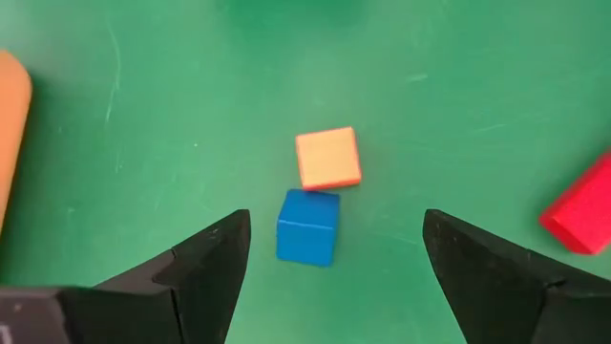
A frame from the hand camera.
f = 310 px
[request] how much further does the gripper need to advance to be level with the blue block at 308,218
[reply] About 0.043 meters along the axis.
